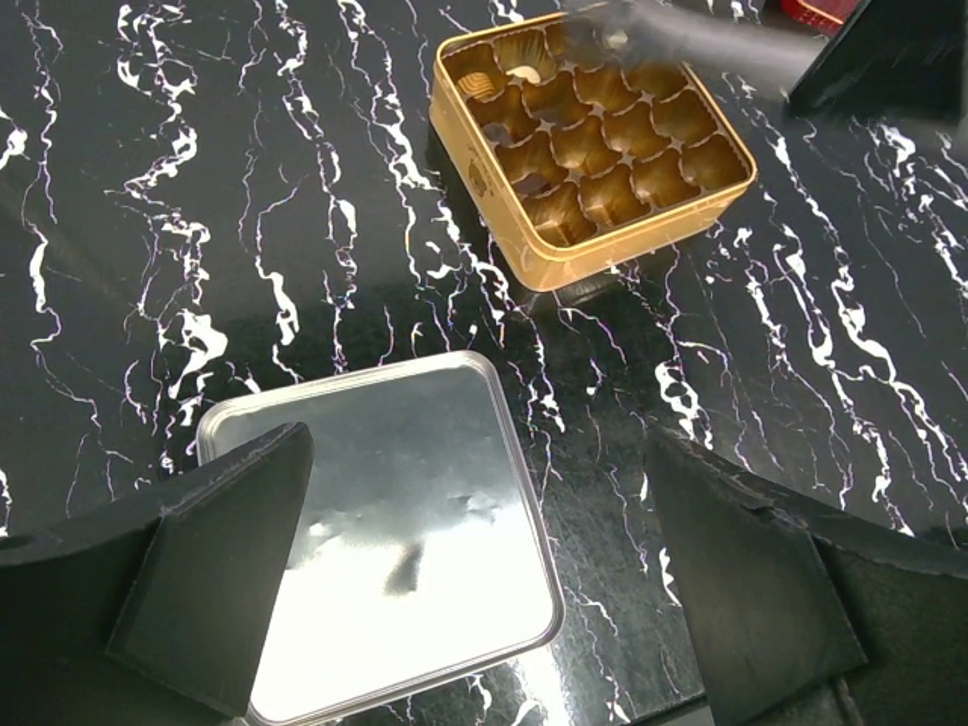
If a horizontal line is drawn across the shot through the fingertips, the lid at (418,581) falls below it.
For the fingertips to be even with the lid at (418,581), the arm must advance 46 mm.
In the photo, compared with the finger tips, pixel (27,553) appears lower.
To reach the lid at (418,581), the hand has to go left.
